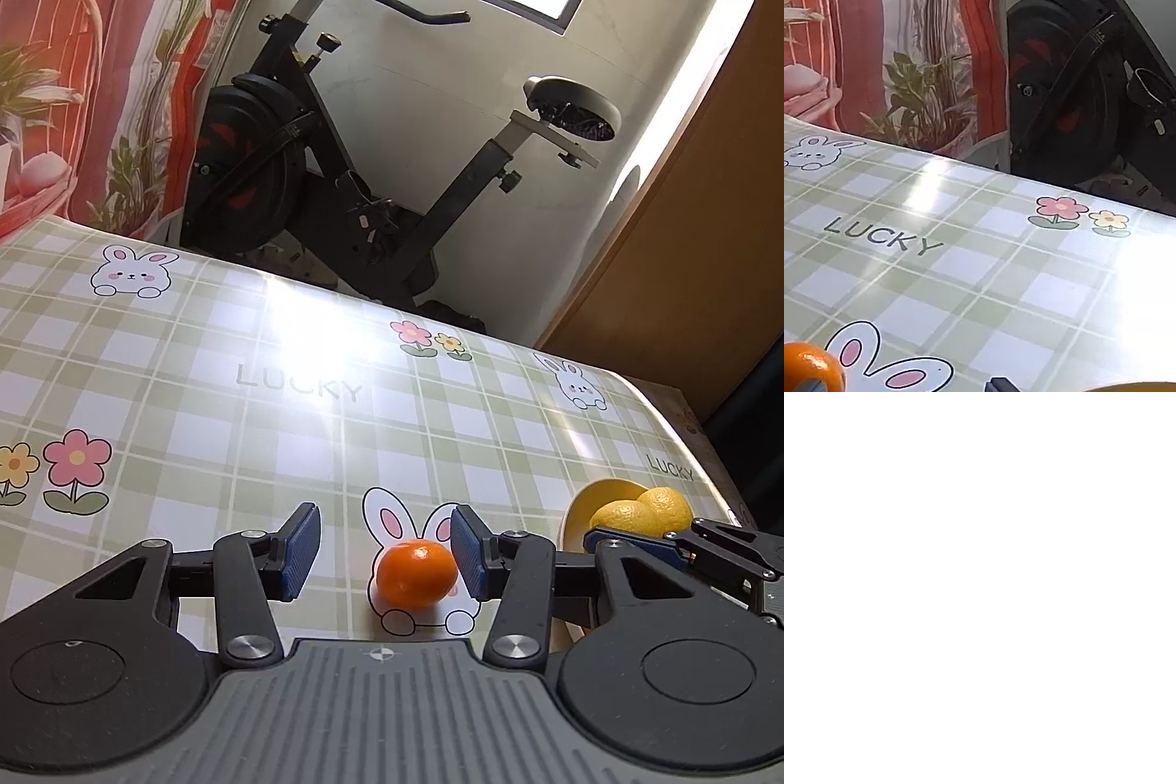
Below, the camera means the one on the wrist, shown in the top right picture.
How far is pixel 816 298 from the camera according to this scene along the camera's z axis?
309mm

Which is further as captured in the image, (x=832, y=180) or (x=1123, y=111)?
(x=1123, y=111)

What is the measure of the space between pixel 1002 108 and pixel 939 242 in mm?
912

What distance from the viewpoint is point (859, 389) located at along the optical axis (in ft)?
0.809

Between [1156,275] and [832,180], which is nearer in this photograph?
[1156,275]

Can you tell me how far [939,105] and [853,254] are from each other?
2.446 ft

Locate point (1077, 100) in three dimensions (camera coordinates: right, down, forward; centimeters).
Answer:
(22.4, -21.8, 118.0)

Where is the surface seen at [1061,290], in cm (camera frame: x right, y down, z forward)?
(5.0, 5.6, 31.7)

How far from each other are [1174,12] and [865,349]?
1.213 meters

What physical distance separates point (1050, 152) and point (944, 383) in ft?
3.563

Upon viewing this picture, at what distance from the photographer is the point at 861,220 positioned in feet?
1.277

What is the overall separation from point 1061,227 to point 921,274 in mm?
110

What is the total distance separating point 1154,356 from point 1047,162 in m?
1.067

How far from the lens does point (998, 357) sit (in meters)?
0.267

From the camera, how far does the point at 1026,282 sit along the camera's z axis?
324 millimetres

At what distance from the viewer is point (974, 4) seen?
1.090m

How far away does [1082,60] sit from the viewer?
1.094m

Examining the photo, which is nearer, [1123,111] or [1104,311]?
[1104,311]

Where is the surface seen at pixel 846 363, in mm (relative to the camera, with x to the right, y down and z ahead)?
(-70, 88, 262)

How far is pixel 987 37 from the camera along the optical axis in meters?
1.142

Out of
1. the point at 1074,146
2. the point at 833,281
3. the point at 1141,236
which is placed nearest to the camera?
the point at 833,281

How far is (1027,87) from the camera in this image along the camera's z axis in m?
1.281

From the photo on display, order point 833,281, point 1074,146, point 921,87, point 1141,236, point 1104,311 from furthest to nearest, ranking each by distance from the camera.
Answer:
1. point 1074,146
2. point 921,87
3. point 1141,236
4. point 833,281
5. point 1104,311
